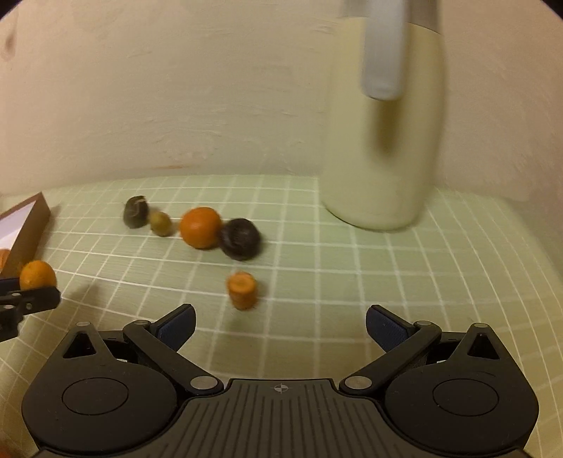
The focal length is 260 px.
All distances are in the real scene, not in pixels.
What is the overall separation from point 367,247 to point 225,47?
1.007ft

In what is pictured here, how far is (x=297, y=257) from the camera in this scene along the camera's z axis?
0.248m

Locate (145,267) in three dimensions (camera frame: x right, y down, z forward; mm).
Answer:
(-131, 25, 241)

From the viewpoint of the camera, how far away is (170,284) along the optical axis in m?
0.226

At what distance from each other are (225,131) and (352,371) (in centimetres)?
34.1

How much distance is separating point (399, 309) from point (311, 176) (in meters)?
0.231

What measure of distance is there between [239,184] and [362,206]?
172mm

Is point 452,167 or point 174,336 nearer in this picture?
point 174,336

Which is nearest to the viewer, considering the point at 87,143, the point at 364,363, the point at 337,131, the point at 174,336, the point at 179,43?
the point at 174,336

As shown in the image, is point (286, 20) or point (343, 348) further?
point (286, 20)

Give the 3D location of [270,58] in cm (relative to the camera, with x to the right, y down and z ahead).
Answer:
(-0.8, -23.9, 28.1)

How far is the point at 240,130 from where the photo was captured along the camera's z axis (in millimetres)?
353

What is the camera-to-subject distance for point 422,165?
21.3cm

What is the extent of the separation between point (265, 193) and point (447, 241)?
0.230 m

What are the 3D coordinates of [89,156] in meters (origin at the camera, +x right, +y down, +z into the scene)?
(-0.356, -0.165, 0.391)

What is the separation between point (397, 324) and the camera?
9.8 centimetres

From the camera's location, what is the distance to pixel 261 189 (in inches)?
13.36

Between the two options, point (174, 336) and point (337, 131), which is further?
point (337, 131)

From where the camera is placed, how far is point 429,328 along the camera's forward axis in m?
0.081

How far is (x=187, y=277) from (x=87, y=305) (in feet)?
0.364

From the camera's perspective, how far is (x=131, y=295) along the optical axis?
0.215 meters

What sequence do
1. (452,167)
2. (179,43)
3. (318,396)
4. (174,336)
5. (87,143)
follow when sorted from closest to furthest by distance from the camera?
(318,396), (174,336), (179,43), (452,167), (87,143)

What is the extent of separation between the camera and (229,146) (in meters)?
0.370
